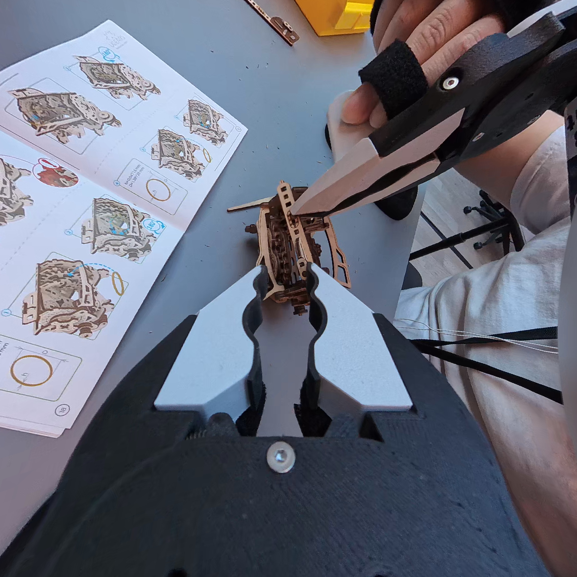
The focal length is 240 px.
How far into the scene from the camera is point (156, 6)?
247mm

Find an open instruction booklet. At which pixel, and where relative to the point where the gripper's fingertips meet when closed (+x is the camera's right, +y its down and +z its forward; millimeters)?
(93,187), offset (-141, -59, 23)

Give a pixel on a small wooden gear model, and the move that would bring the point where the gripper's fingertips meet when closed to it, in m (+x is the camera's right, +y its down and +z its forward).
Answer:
(274,246), offset (-0.010, -0.017, 0.029)

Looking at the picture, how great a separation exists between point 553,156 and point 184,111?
0.412 meters

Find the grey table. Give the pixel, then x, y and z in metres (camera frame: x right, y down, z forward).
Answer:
[218, 93], at (-0.075, -0.209, 0.260)

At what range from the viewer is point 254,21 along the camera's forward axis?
0.323m

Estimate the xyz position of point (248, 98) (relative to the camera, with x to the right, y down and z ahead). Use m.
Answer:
(-0.047, -0.220, 0.281)

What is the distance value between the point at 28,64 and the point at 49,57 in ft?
0.056

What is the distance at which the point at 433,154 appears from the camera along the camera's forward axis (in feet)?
0.496

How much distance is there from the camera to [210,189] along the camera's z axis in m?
0.220

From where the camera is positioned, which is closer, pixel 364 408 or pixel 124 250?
pixel 364 408

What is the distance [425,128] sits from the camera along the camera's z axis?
0.384 ft

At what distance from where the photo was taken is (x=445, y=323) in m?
0.335

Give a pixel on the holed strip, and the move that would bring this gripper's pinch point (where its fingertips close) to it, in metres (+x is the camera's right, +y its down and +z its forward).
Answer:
(284,193), offset (-0.003, -0.055, 0.025)

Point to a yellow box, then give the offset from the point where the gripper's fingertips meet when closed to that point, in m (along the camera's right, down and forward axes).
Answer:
(340, 15), offset (0.078, -0.392, 0.208)

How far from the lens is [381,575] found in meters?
0.037

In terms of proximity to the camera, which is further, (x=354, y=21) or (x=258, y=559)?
(x=354, y=21)

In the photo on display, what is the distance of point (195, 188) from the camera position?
211 millimetres

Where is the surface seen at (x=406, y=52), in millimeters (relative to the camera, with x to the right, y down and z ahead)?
(57, -113, 116)

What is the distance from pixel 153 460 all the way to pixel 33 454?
148 mm

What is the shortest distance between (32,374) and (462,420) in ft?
0.668

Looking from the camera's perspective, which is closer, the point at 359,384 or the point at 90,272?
the point at 359,384
